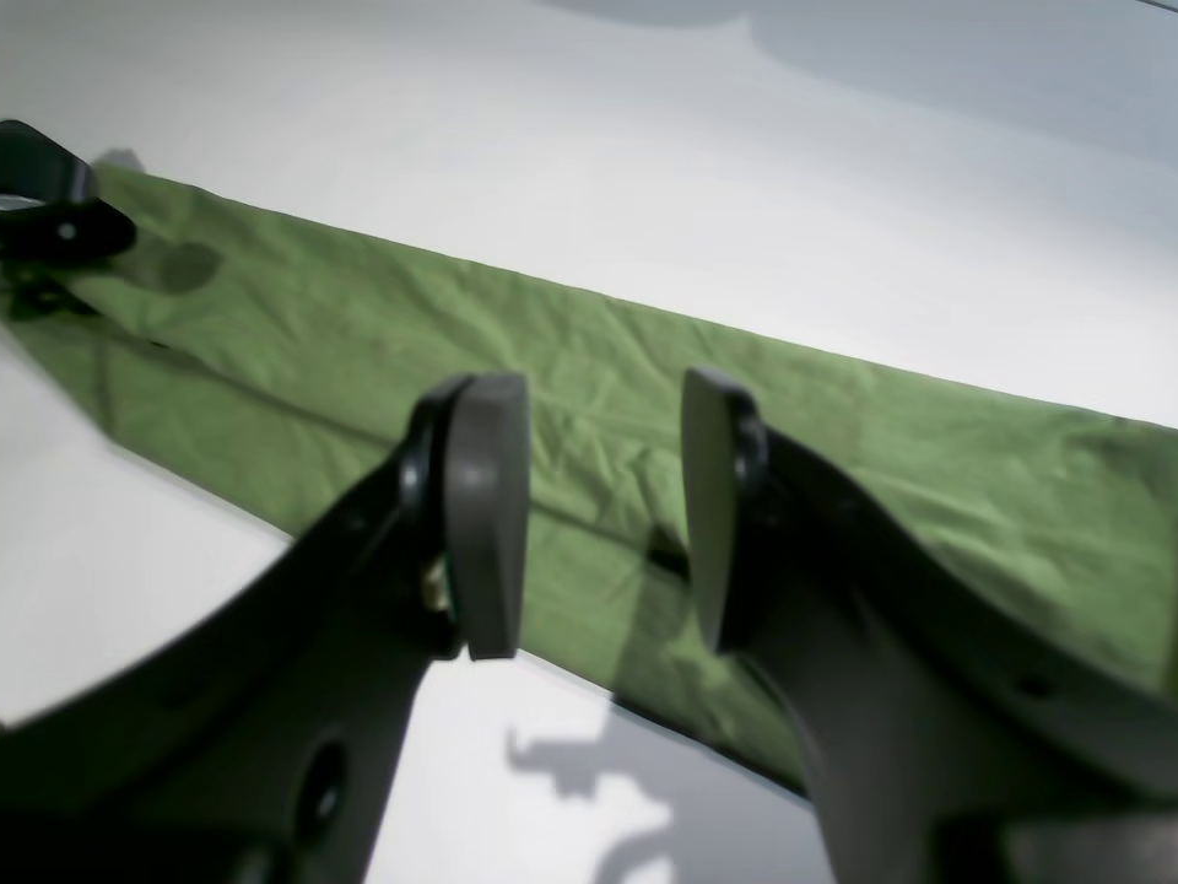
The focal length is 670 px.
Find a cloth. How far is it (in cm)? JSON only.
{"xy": [259, 348], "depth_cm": 35.6}
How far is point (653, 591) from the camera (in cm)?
30.0
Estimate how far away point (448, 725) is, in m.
0.28
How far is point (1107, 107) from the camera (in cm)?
40.6
